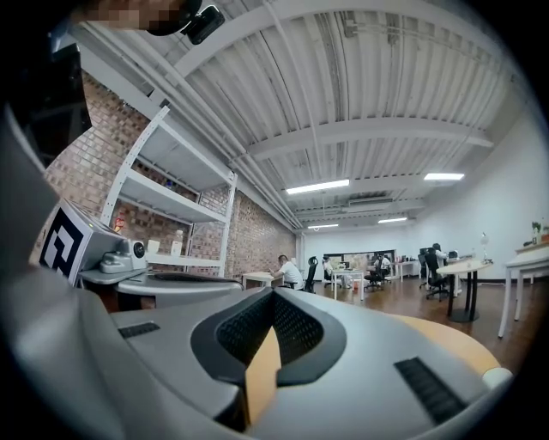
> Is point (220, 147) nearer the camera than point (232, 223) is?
Yes
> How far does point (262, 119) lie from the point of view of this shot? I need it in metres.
1.50 meters
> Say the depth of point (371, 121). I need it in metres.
1.24 meters
